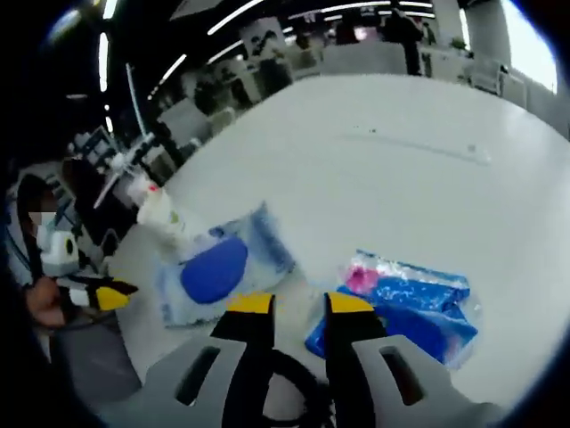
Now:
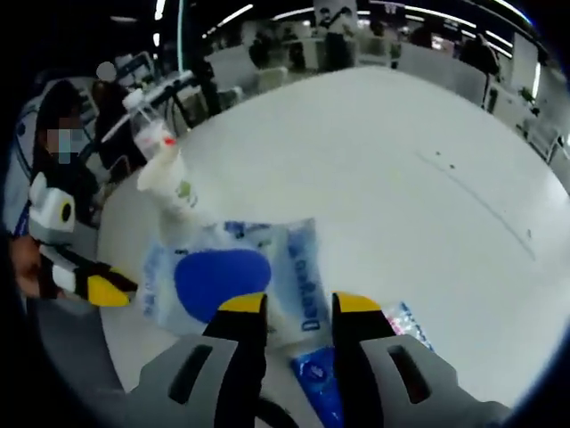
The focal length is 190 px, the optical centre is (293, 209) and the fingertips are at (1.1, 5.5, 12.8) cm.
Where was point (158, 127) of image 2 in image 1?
[142, 179]
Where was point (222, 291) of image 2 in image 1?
[218, 276]
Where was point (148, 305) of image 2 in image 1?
[165, 312]
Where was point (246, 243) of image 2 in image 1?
[225, 237]
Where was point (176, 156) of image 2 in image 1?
[162, 194]
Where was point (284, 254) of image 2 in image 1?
[253, 232]
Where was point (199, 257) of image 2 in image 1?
[196, 260]
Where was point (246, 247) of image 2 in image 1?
[226, 238]
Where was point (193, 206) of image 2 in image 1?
[183, 230]
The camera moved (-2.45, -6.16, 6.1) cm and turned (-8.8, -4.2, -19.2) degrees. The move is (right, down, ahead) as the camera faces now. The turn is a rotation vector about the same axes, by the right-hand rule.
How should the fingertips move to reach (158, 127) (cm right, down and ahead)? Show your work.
In image 1: (142, 179)
Lens distortion: too large to triangulate
Estimated depth ≈ 19.4 cm
Right of the camera ≈ -18.7 cm
Down from the camera ≈ -11.4 cm
From the fingertips = (right, down, depth) - fingertips = (-18.7, -11.4, 19.4) - (1.1, 5.5, 12.8) = (-19.8, -16.9, 6.6) cm
Between the fingers? no
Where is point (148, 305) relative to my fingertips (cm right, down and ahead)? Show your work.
In image 1: (165, 312)
Lens distortion: too large to triangulate
Estimated depth ≈ 14.5 cm
Right of the camera ≈ -16.2 cm
Down from the camera ≈ 10.7 cm
From the fingertips = (right, down, depth) - fingertips = (-16.2, 10.7, 14.5) - (1.1, 5.5, 12.8) = (-17.3, 5.2, 1.7) cm
Between the fingers? no
